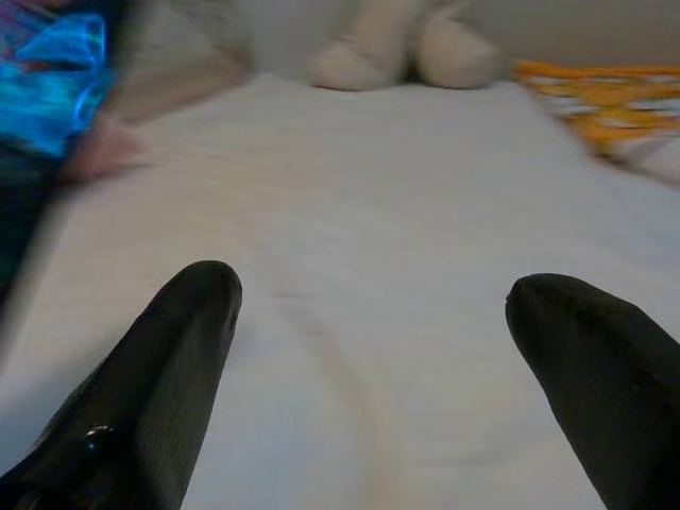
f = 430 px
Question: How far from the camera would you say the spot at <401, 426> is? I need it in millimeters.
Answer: Close to 238 millimeters.

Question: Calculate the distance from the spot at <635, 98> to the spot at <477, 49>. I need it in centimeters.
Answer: Best guess: 33.8 centimeters.

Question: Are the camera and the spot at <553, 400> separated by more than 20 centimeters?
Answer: No

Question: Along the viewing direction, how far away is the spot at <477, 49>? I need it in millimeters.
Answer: 967 millimeters.

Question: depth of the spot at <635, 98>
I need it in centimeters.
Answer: About 84.9 centimeters.

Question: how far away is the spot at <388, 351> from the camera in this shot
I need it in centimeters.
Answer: Roughly 28.6 centimeters from the viewpoint.

